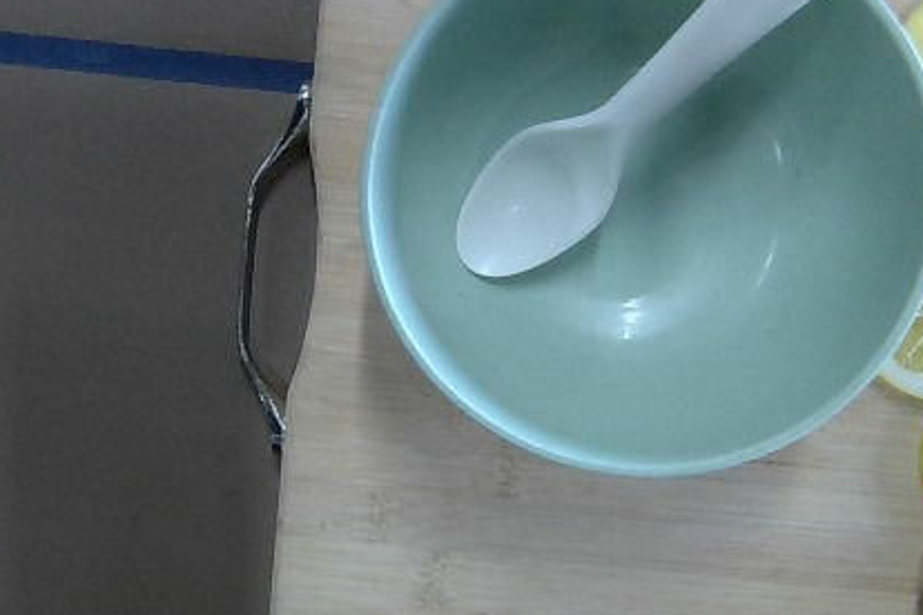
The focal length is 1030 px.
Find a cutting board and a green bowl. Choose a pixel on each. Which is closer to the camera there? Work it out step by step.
Cutting board: at (776, 571), depth ≈ 32.5 cm
Green bowl: at (747, 286), depth ≈ 28.6 cm
Compare the depths: 28.6 < 32.5
Closer: green bowl
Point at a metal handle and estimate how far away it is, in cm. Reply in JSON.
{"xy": [290, 148], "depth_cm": 33.2}
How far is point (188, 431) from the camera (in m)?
0.342
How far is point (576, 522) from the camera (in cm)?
32.6
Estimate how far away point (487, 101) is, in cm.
28.3
